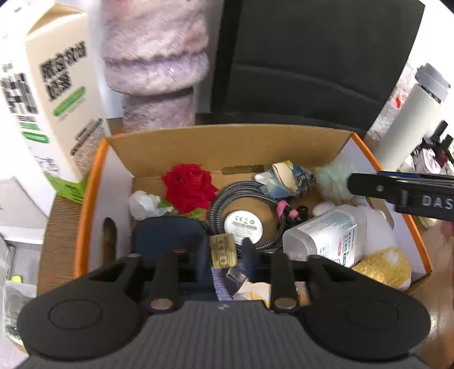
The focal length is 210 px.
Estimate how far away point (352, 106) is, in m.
0.252
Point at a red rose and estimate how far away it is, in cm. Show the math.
Pixel: (191, 190)
Edge pixels: (185, 163), (194, 209)
Apparent span = sqrt((194 - 185)**2 + (209 - 163)**2) = 47 px
True span ~ 4.8 cm
Distance from the camera = focal length * true span / apparent span = 210 * 4.8 / 47 = 21.4 cm
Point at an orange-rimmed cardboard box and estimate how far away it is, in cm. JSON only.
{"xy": [131, 162], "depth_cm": 21.4}
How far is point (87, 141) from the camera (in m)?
0.171
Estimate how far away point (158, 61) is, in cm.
17.0
